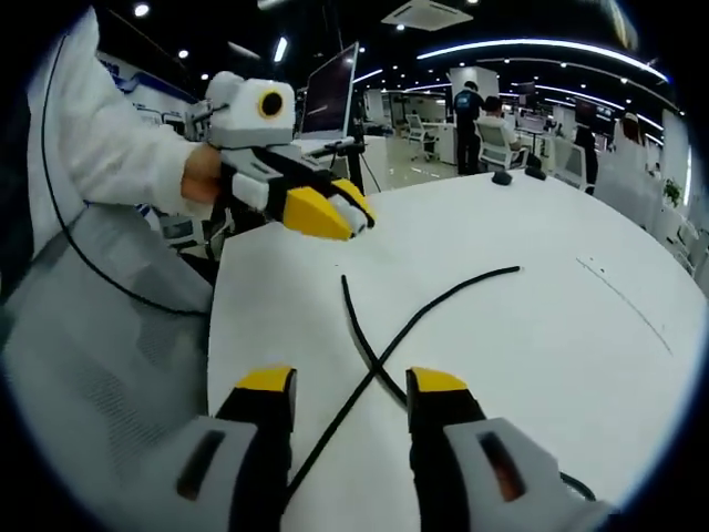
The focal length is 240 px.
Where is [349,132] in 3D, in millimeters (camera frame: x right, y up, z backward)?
(-13, 306, -466)

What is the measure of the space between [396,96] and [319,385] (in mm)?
6475

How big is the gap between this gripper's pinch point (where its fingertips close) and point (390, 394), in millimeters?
83

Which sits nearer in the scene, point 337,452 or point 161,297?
point 337,452

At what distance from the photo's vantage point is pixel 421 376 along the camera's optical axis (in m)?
0.101

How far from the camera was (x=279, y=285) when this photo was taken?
32.9 cm

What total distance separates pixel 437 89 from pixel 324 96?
6.031 meters

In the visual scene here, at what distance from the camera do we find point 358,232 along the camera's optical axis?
0.537 feet

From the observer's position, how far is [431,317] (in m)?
0.249

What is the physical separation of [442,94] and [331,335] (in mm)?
6447

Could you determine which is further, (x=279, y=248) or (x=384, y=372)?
(x=279, y=248)

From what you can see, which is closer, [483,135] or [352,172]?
[352,172]

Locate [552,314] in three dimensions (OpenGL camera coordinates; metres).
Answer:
(0.247, -0.058, -0.211)

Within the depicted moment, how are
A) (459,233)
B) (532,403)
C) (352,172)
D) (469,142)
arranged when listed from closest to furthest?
(532,403) → (459,233) → (352,172) → (469,142)

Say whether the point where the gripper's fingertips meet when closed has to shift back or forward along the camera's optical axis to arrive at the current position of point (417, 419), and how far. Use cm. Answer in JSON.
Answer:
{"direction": "back", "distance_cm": 4.6}

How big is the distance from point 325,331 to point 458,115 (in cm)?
342.7

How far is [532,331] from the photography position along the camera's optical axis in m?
0.201

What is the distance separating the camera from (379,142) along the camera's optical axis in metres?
1.768

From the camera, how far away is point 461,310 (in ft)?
0.814

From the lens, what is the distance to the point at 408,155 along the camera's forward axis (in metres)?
4.178

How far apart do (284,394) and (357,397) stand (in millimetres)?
121

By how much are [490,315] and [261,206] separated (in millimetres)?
257

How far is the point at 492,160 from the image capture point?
6.937ft

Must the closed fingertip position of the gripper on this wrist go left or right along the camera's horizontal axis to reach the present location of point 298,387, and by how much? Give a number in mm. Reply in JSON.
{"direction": "left", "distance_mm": 58}

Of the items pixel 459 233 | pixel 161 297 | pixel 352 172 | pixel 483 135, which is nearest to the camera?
pixel 161 297

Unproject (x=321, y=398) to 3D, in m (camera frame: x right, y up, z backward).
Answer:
(-0.030, -0.119, -0.189)

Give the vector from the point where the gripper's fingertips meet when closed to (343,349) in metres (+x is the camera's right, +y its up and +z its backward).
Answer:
(-0.015, -0.023, -0.106)
